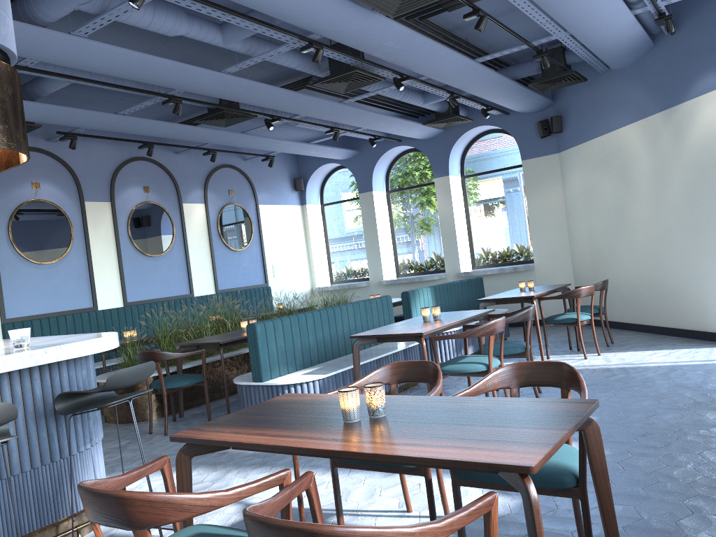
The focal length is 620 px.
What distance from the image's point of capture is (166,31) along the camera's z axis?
17.7 feet

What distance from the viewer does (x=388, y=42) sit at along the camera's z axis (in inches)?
231

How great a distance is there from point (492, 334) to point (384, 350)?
5.64ft

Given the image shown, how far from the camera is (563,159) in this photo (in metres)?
9.55

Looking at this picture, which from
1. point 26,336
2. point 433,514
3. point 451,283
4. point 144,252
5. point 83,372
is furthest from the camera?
point 144,252

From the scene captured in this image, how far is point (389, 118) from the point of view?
30.3 feet

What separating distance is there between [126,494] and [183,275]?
337 inches

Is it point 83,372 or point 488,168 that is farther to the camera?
point 488,168

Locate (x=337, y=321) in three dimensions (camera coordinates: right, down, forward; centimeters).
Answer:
(-20, 52, 610)

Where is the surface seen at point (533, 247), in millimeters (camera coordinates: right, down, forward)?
(2834, -332, 9992)

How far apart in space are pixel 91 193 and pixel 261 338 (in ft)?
16.1

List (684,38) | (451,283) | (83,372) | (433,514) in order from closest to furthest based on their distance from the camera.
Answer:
(433,514) → (83,372) → (684,38) → (451,283)

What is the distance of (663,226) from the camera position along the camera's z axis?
7.48 metres

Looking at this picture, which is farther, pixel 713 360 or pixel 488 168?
pixel 488 168

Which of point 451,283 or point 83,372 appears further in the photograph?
point 451,283

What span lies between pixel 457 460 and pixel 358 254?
427 inches

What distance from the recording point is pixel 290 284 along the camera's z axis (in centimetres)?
1207

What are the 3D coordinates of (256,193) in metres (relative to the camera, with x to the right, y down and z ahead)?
(-1.88, -1.40, 11.55)

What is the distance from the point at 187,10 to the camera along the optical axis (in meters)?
5.82

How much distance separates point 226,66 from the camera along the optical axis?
24.5 ft

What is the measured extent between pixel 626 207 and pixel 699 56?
213 centimetres

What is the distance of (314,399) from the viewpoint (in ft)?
9.00

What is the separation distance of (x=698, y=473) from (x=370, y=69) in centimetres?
521
